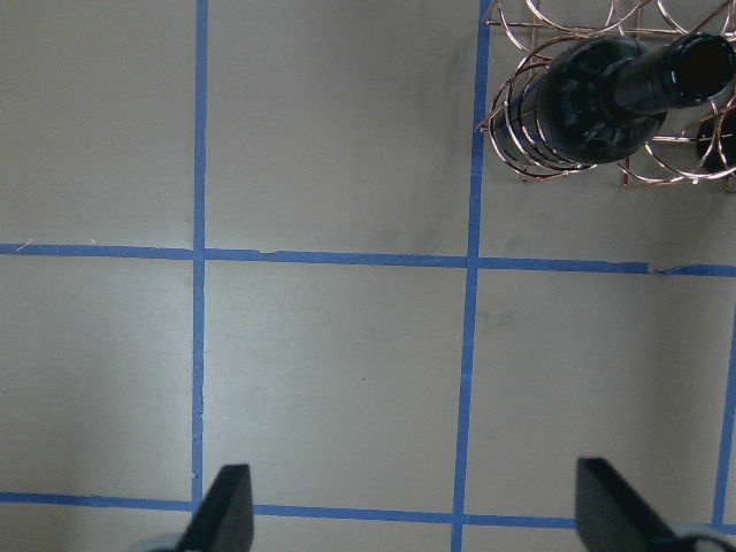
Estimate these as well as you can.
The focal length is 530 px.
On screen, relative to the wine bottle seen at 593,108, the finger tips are lower.
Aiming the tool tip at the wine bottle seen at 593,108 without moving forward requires 10.6 centimeters to the right and 13.6 centimeters up.
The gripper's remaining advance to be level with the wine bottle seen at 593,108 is 13.3 centimeters.
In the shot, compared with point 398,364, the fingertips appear lower.
